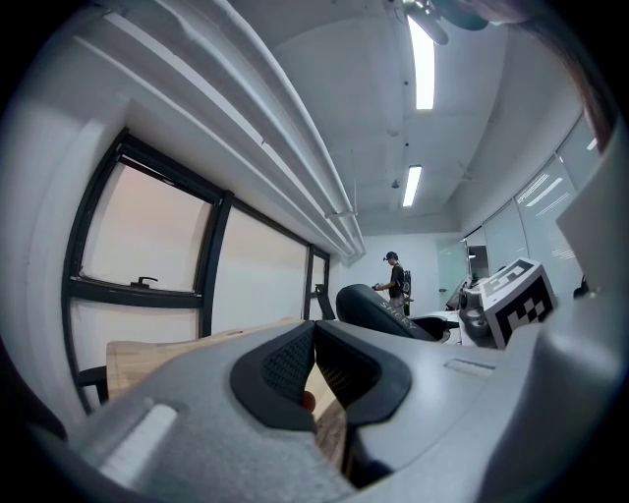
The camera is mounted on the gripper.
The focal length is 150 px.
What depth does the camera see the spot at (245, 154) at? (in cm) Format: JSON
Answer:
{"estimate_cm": 97.8}
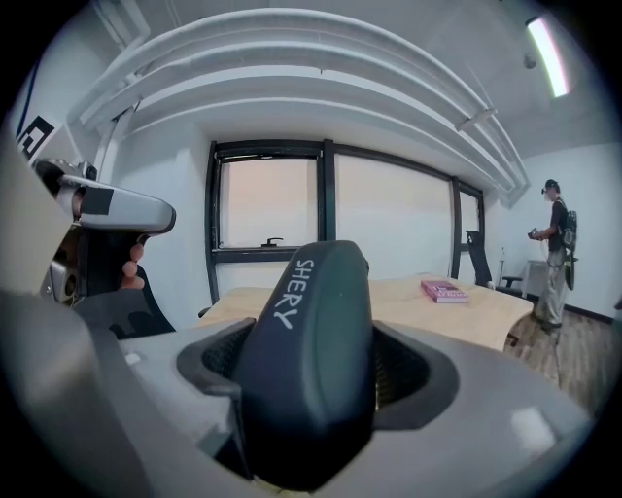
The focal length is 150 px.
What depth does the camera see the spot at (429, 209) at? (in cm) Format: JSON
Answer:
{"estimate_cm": 137.6}
